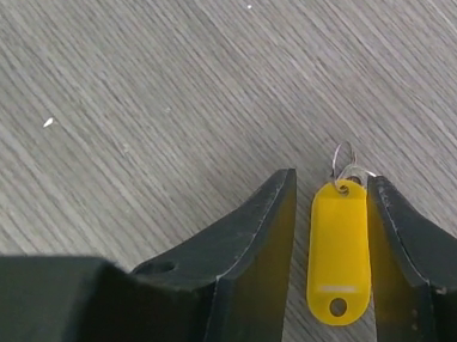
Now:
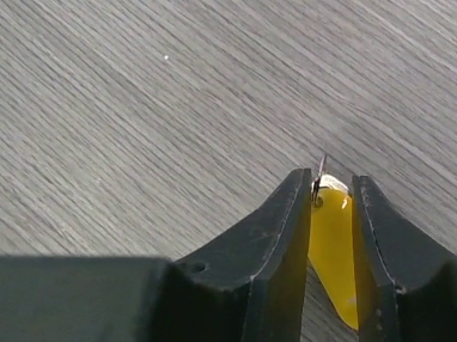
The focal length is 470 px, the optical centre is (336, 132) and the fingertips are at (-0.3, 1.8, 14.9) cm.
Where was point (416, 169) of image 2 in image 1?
out of view
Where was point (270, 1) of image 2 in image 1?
out of view
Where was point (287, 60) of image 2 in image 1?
[361, 38]
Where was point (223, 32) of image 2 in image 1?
out of view
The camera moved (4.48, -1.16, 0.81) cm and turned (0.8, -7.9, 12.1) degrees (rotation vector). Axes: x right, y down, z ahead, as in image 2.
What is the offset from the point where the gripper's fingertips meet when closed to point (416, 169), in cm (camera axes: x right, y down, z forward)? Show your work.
Same point in image 1: out of view, so can't triangulate
Depth ≈ 16.5 cm
Right of the camera = (x - centre x) × depth / focal length = (416 - 336) × 16.5 / 470 = 2.8 cm
Down from the camera = (y - centre y) × depth / focal length = (169 - 132) × 16.5 / 470 = 1.3 cm
Offset = (right, down, depth) - fingertips = (2.8, 1.3, 16.5) - (-0.3, 1.8, 14.9) = (3.1, -0.5, 1.6) cm
Would closing now pinch that exact spot? maybe
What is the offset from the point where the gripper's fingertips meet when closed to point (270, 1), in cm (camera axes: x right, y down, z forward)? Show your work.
Same point in image 1: out of view, so can't triangulate
Depth ≈ 17.9 cm
Right of the camera = (x - centre x) × depth / focal length = (270 - 336) × 17.9 / 470 = -2.5 cm
Down from the camera = (y - centre y) × depth / focal length = (1 - 132) × 17.9 / 470 = -5.0 cm
Offset = (right, down, depth) - fingertips = (-2.5, -5.0, 17.9) - (-0.3, 1.8, 14.9) = (-2.2, -6.8, 3.0) cm
Would closing now pinch that exact spot? no
